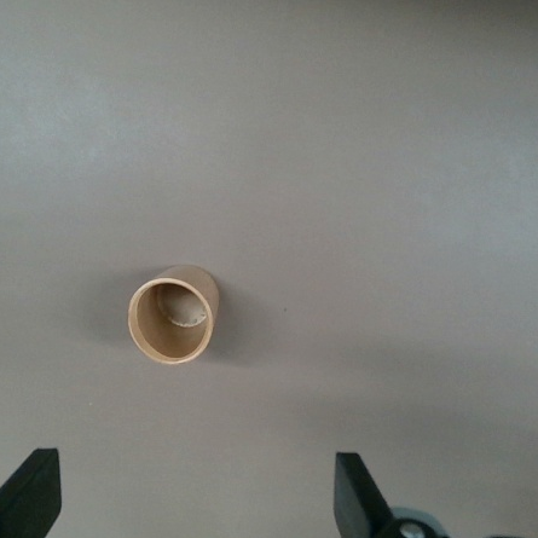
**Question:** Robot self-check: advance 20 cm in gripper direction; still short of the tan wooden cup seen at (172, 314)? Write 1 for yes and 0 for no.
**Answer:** 1

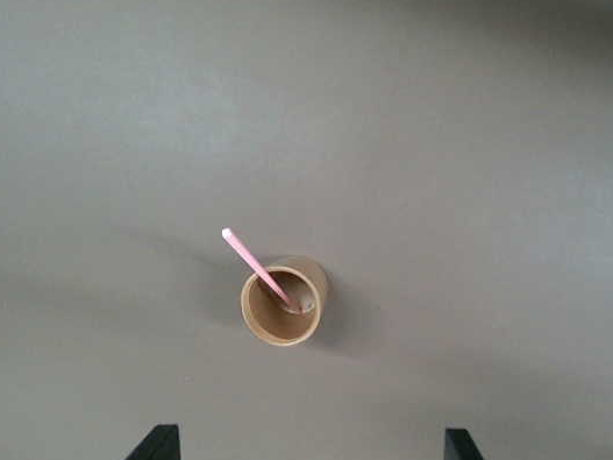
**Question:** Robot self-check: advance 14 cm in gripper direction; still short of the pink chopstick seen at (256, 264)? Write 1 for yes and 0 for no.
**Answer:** 1

